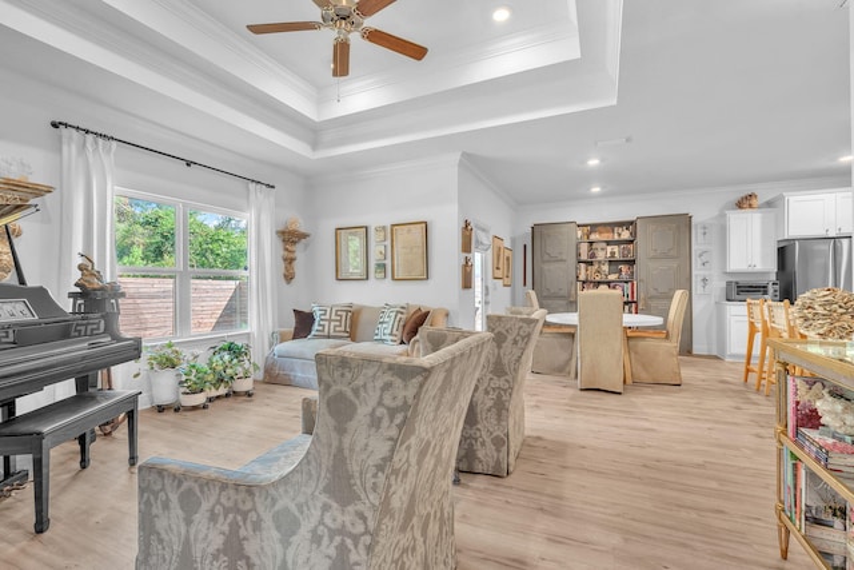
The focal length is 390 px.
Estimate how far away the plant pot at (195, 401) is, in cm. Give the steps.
Opposite edges: (179, 402), (207, 399)
Physical span ≈ 25.6 cm
Span in the image = sqrt((207 - 179)^2 + (402 - 399)^2) = 28 px
Distance from the camera = focal length * physical span / span in the image = 390 * 25.6 / 28 = 356.6 cm
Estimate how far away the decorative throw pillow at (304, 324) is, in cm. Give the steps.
Opposite edges: (297, 309), (297, 339)
Physical span ≈ 36.6 cm
Span in the image = 339 - 309 = 30 px
Distance from the camera = focal length * physical span / span in the image = 390 * 36.6 / 30 = 475.8 cm
